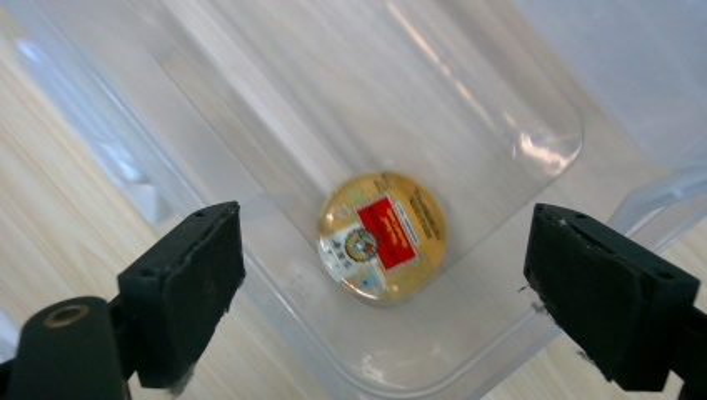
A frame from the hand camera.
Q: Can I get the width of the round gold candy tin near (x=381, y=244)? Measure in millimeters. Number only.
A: 68
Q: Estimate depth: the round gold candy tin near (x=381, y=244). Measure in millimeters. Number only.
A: 192
